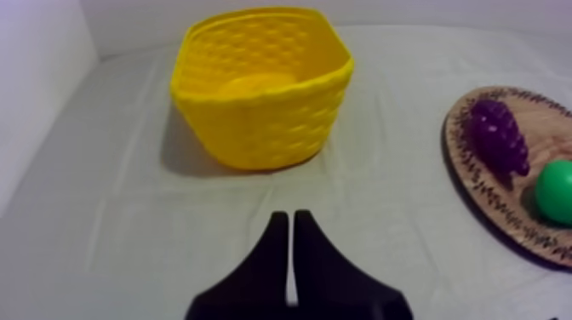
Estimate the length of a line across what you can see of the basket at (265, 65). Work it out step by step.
Real size ~ 17.7 cm
Edge pixels: (171, 88), (344, 88)
Size in the image = 344 - 171 = 173 px
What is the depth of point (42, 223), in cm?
35.0
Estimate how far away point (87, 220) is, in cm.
35.3
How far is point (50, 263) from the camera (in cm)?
30.8
